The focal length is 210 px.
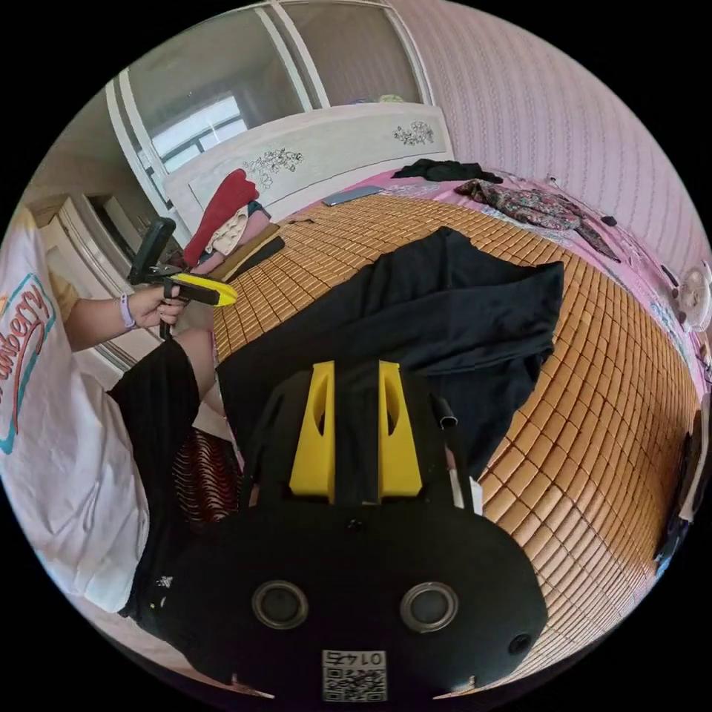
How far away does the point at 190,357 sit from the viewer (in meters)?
0.369

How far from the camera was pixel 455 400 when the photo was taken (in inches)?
7.90

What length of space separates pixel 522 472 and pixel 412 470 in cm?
18.6

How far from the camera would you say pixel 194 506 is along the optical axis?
225mm

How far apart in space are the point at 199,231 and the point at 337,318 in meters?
0.607

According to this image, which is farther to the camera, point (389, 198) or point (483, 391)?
point (389, 198)

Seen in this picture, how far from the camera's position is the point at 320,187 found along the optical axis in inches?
31.44

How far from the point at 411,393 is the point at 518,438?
17.8cm

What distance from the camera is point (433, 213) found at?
482 millimetres

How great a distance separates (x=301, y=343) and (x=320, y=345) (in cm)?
3.3

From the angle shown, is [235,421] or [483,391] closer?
[483,391]

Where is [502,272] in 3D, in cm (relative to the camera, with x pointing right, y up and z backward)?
(24.7, 15.5, -28.3)

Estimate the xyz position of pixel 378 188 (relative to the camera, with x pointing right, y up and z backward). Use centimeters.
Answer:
(9.8, 79.3, -74.3)

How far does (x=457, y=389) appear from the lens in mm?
206

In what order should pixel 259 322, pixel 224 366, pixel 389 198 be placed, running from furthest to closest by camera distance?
pixel 389 198 > pixel 259 322 > pixel 224 366

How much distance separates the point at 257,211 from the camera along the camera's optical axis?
1.625ft

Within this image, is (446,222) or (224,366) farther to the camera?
(446,222)

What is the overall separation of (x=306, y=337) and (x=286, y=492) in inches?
9.99

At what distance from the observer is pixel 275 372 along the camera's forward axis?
270 mm

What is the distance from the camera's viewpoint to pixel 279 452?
0.222 feet

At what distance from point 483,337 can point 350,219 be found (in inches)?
23.17

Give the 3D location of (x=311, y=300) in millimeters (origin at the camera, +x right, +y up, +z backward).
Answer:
(-83, 118, -366)

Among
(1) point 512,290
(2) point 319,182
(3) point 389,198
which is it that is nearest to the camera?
(1) point 512,290
